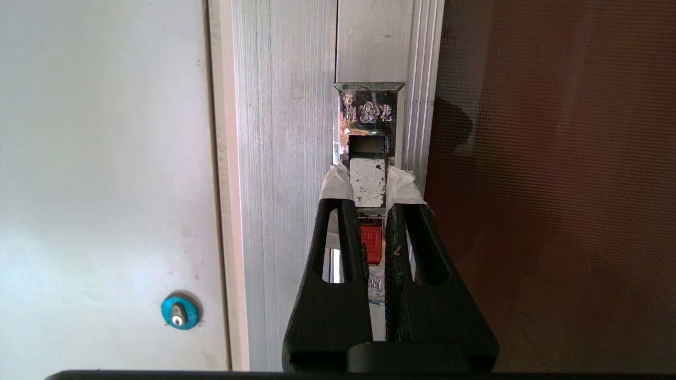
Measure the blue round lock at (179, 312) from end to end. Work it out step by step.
Physical size ≈ 4.6 cm
Edges: (161, 312), (199, 312)
Size in the image = 199 - 161 = 38 px
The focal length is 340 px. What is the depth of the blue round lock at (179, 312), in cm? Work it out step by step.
Distance = focal length * physical size / size in the image = 340 * 4.6 / 38 = 41.2 cm
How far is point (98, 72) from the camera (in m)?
0.337
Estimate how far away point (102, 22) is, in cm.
32.2
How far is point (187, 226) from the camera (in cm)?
37.6
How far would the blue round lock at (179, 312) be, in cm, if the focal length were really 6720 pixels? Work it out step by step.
Distance = focal length * physical size / size in the image = 6720 * 4.6 / 38 = 813.5 cm
